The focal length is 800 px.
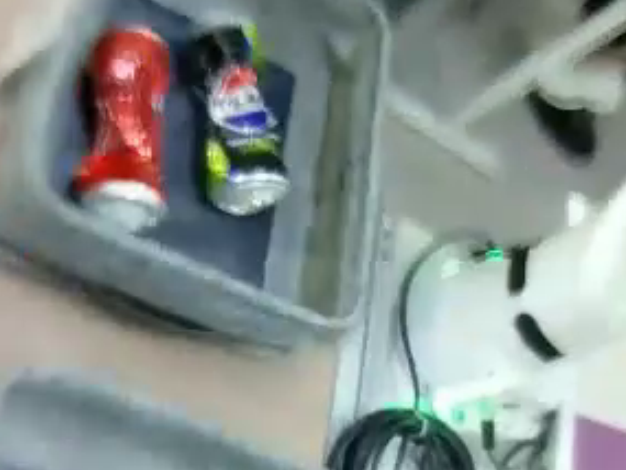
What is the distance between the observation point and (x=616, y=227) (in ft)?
2.059

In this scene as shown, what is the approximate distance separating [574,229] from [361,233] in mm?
244

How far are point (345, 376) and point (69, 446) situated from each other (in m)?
0.379

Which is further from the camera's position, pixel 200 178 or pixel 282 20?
pixel 282 20

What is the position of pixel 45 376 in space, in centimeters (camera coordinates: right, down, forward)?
(-12.0, 6.1, 33.8)

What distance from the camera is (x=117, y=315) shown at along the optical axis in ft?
1.557

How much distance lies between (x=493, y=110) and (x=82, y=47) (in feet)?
5.773

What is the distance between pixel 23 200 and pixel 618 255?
46.4 cm

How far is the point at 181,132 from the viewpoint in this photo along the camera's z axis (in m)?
0.548

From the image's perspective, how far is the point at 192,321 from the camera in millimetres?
482

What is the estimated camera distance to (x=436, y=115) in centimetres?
209.1

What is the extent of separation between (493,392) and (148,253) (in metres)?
0.442

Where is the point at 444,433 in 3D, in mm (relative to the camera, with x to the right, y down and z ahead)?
(129, 191, 749)

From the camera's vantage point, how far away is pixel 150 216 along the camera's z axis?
1.561ft

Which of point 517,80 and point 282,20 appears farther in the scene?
point 517,80

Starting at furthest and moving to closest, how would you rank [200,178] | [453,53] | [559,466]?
[453,53] → [559,466] → [200,178]

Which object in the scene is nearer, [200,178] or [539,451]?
[200,178]

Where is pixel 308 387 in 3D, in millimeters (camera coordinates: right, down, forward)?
(-3, 104, 537)

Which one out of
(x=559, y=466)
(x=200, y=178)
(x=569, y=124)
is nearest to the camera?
(x=200, y=178)

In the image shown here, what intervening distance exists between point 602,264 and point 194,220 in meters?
0.336

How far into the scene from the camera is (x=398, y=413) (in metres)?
0.732

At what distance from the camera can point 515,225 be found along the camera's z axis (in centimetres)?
213.4

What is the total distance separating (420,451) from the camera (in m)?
0.742
